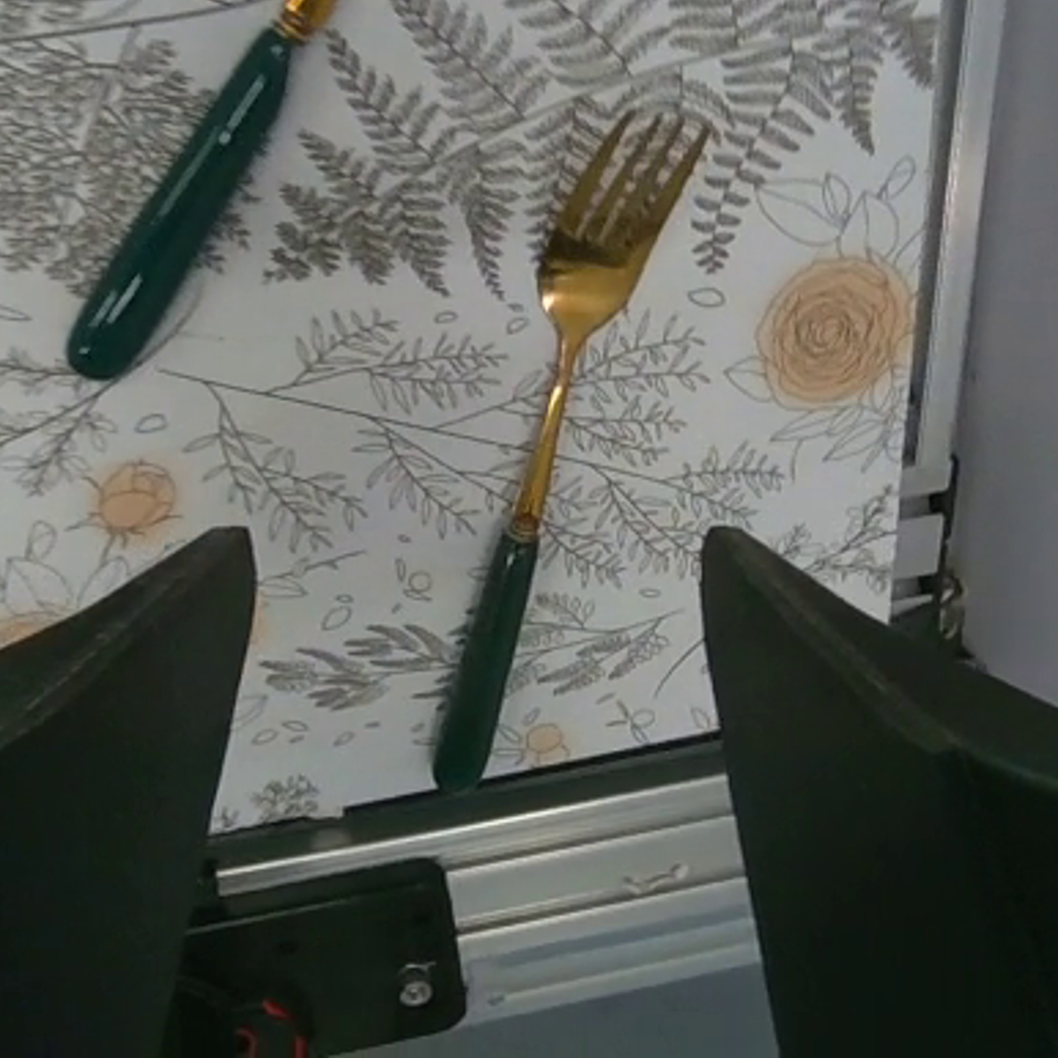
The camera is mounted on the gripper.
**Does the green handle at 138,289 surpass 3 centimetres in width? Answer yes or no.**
no

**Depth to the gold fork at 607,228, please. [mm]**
244 millimetres

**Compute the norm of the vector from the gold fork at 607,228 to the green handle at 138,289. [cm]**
10.3 centimetres

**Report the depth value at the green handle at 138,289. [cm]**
22.0 centimetres

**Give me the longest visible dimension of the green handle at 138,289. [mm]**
80 millimetres

